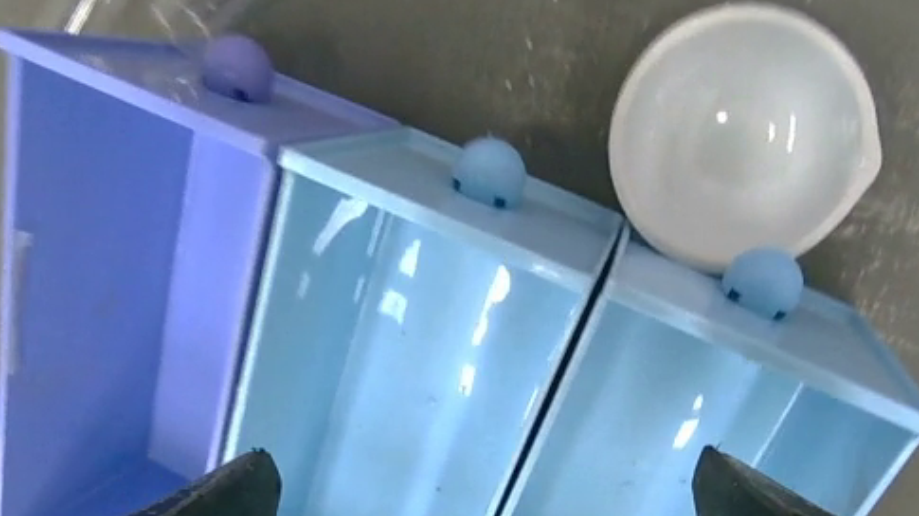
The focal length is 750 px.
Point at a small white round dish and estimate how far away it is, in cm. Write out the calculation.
Position in the image: (745, 124)
Edges: (610, 160), (874, 107)
Span in pixels = sqrt((874 - 610)^2 + (160 - 107)^2) = 269 px
Real span: about 6.5 cm
Depth = focal length * real span / span in pixels = 750 * 6.5 / 269 = 18.1 cm
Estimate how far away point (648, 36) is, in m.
0.204
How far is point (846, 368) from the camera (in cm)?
15.8
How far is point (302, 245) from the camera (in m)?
0.188
